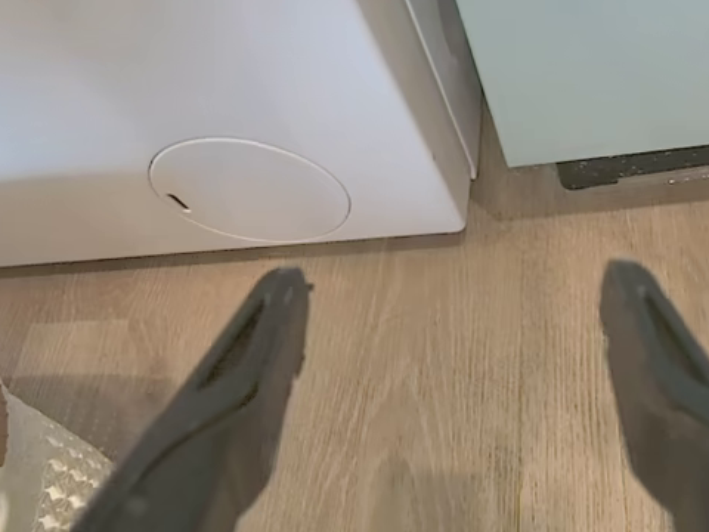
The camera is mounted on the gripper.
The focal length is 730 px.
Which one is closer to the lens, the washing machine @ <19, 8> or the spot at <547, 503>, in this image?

the washing machine @ <19, 8>

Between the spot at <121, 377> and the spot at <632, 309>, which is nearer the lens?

the spot at <632, 309>

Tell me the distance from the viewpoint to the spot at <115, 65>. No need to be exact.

326 millimeters

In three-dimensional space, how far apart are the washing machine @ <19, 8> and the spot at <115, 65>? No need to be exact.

44 millimeters

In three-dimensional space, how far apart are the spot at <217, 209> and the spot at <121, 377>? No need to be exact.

144 millimeters

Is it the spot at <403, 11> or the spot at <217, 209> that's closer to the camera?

the spot at <403, 11>

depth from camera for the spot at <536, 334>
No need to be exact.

415 millimeters

